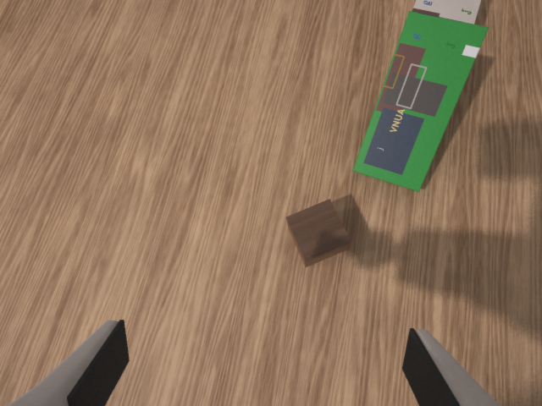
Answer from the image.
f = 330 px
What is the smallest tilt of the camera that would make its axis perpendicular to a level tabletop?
19°
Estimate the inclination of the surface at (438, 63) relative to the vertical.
58°
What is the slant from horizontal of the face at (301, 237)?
0°
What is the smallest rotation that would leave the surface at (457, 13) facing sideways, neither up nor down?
90°
